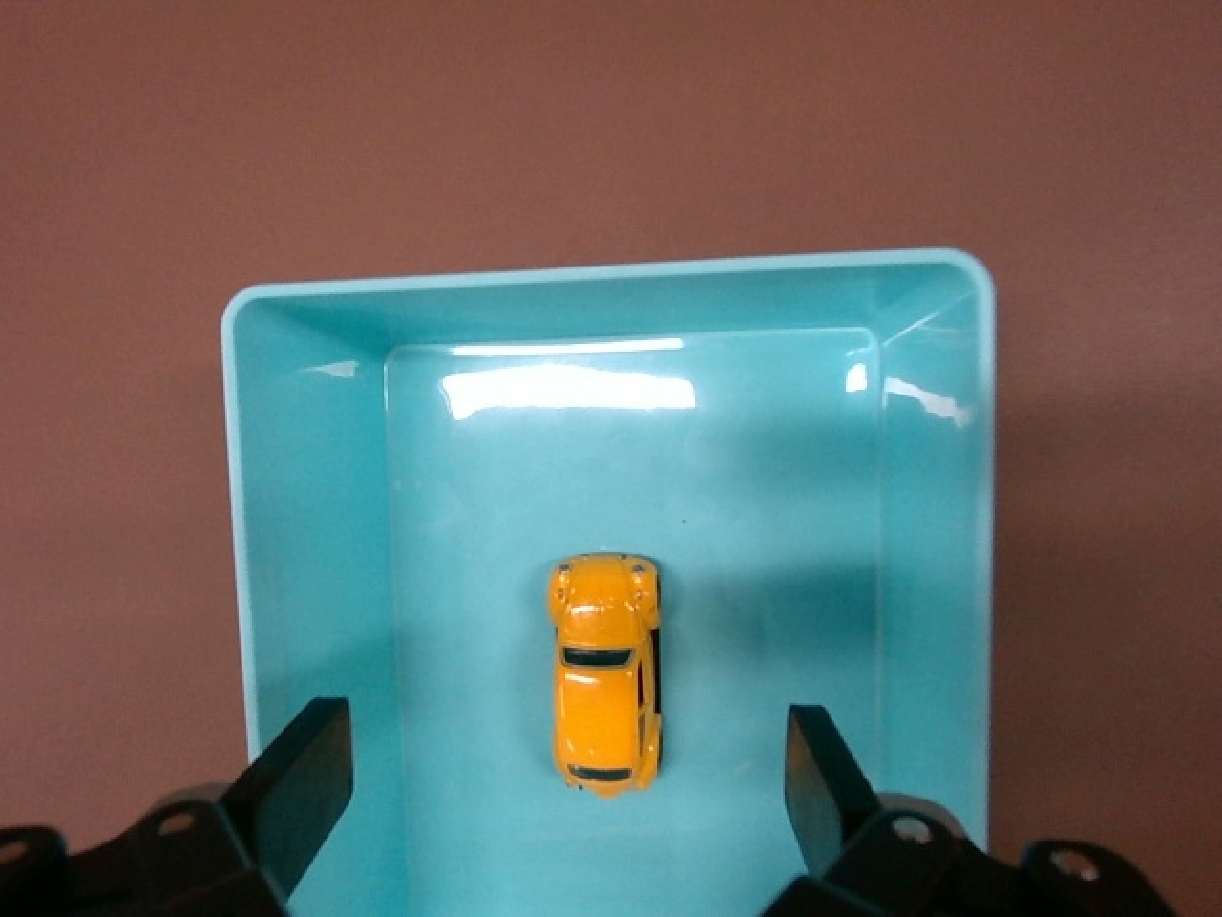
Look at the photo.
Q1. Need the yellow beetle car's length.
(A) 8.6 in
(B) 4.0 in
A1. (B)

Q2. Measure the width of the yellow beetle car from the image.
(A) 1.7 in
(B) 1.1 in
A2. (A)

